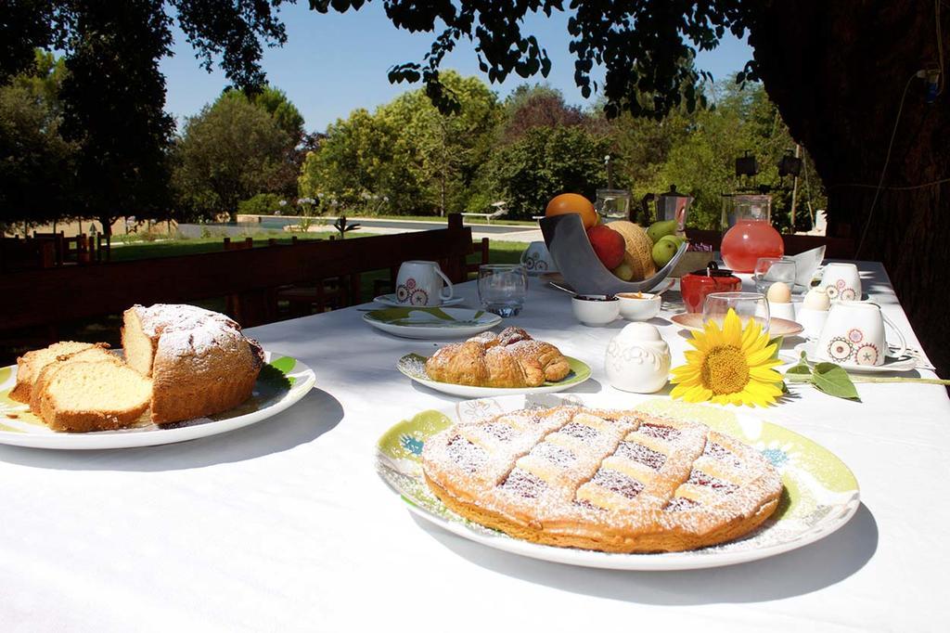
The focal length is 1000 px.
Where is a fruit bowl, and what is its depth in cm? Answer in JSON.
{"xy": [587, 261], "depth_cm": 146.0}
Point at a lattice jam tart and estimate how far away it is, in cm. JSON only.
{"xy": [602, 480], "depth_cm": 68.8}
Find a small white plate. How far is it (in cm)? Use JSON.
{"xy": [472, 392], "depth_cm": 94.1}
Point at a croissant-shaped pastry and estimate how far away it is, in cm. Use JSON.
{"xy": [498, 360], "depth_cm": 97.7}
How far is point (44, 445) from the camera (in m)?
0.786
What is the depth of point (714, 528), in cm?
63.8
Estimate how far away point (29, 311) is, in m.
1.397
